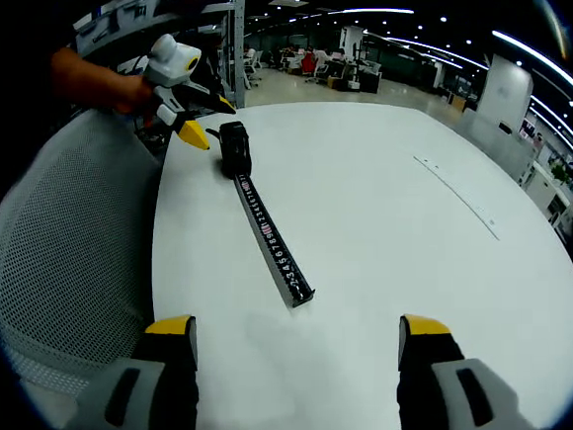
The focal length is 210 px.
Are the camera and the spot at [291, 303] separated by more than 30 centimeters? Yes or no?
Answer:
No
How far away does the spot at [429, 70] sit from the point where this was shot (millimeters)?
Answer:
It's 4070 millimeters away.
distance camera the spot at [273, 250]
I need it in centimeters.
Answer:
23.7 centimeters.
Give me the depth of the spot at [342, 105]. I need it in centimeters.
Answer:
I'd say 71.2 centimeters.
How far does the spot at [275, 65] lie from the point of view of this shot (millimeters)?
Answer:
The camera is 5305 millimeters from the spot at [275, 65].
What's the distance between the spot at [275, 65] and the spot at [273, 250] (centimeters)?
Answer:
Around 691.7 centimeters.
